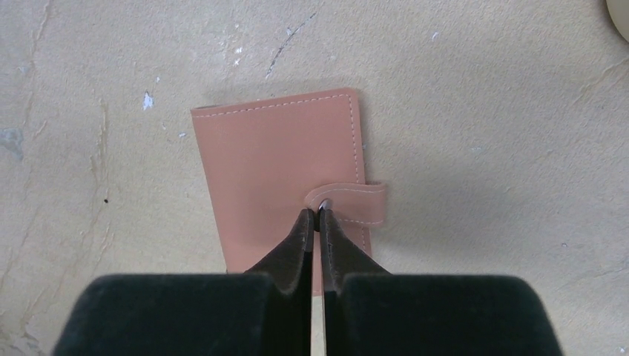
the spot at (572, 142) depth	148 mm
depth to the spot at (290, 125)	152 mm
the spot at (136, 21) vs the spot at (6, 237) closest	the spot at (136, 21)
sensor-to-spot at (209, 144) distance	158 mm
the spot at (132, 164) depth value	171 mm
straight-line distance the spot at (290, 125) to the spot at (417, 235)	87 mm
